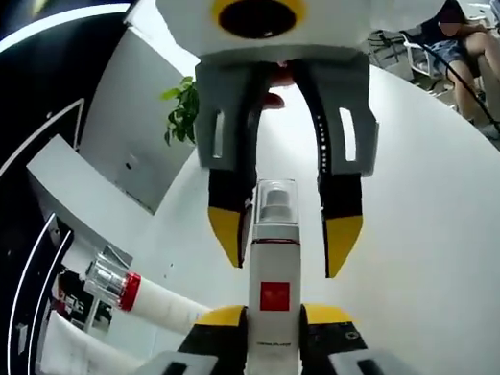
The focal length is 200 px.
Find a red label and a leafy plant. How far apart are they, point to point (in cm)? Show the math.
Red label: at (273, 292), depth ~ 9.7 cm
Leafy plant: at (181, 119), depth ~ 72.5 cm
Difference across the image ~ 56.0 cm
Depth difference = 72.5 - 9.7 = 62.8 cm
Straight-line distance = sqrt(difference across the image**2 + depth difference**2) = sqrt(56.0**2 + 62.8**2) = 84.1 cm
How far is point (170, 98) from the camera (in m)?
0.731
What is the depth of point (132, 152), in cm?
244.1
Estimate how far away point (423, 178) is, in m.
0.154
